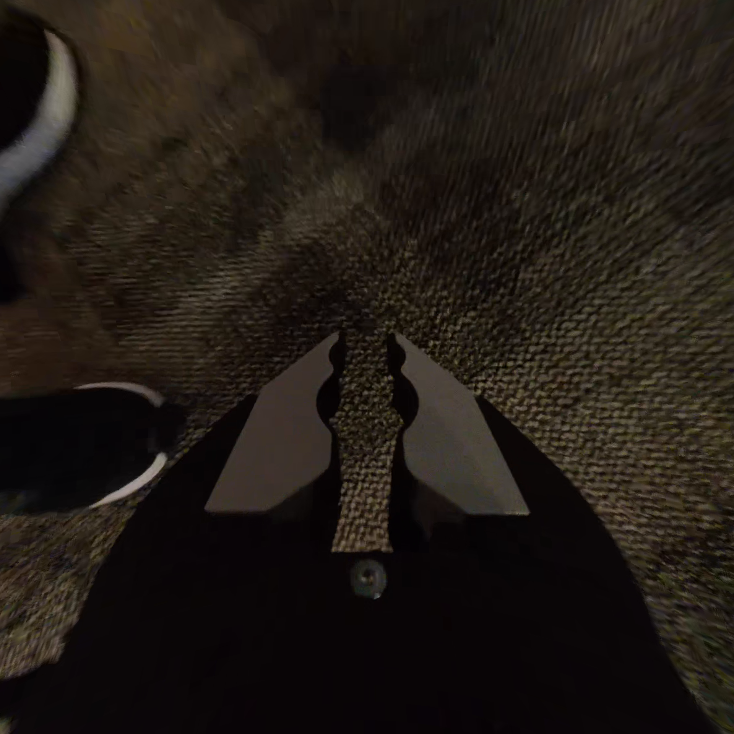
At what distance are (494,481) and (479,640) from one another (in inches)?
1.26

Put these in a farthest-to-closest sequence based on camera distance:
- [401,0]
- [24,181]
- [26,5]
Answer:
[26,5] > [24,181] > [401,0]

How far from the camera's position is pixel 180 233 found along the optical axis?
1.050 feet

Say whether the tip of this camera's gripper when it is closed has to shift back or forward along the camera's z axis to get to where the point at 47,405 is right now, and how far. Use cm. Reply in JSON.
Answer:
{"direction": "forward", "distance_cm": 10.5}

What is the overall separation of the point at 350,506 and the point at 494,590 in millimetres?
242

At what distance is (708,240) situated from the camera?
23.8 cm

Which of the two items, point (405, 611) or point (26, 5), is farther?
point (26, 5)

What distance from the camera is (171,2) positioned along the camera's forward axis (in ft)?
1.119

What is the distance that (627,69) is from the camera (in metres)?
0.256

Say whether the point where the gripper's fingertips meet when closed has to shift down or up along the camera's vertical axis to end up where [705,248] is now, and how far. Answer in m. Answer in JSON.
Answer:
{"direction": "up", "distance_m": 0.077}

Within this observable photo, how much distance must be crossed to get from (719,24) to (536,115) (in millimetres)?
147

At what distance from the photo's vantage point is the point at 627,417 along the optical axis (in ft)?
0.784

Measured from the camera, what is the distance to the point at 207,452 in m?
0.076

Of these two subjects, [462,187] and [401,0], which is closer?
[462,187]

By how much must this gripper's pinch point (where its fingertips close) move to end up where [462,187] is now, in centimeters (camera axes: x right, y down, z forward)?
(8.4, -14.4, 12.1)

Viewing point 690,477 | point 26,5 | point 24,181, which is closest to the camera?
point 690,477

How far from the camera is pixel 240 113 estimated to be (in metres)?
0.317

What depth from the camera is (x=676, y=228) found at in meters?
0.242

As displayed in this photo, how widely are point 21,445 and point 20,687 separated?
0.179 meters

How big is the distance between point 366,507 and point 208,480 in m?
0.225

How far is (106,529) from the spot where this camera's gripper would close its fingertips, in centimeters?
35.5

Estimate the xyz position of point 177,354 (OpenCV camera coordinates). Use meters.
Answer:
(-0.191, -0.013, 0.311)

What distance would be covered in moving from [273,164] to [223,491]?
0.338 metres

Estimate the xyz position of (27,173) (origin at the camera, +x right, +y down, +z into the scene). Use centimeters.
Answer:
(-38.0, -21.6, 34.5)

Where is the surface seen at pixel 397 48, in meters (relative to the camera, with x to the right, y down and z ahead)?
(0.028, -0.303, 0.292)

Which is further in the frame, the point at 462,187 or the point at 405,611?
the point at 462,187

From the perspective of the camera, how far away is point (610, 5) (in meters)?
0.261
